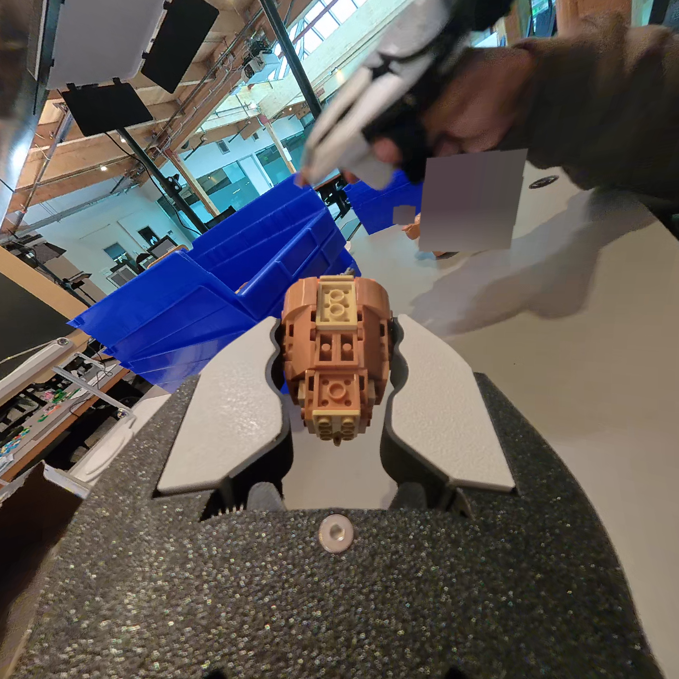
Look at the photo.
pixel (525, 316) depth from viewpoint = 9.4 inches
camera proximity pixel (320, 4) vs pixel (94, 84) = pixel (94, 84)
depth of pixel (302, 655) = 1.5 inches
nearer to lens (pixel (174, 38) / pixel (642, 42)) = pixel (642, 42)
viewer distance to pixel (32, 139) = 110.4 inches
